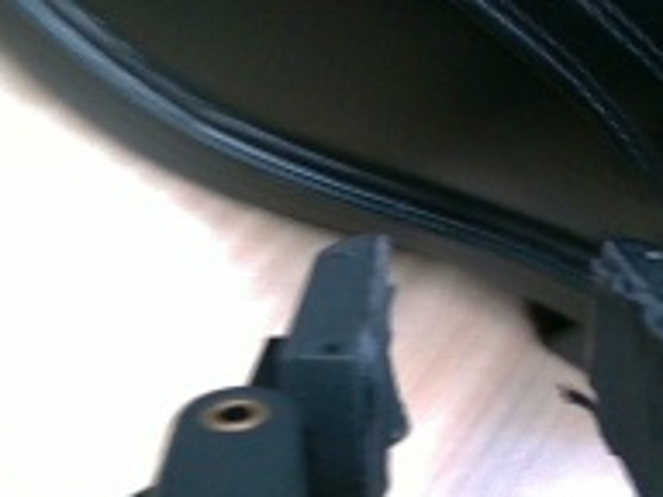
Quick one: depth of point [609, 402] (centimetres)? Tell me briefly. 9.5 centimeters.
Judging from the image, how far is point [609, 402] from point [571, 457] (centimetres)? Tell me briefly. ~5.5 centimeters
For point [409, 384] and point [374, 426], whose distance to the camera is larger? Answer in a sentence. Point [409, 384], it's more distant.
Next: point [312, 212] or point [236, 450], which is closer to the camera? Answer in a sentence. Point [236, 450] is closer.
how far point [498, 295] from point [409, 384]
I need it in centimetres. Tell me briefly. Roughly 2.9 centimeters in a straight line.
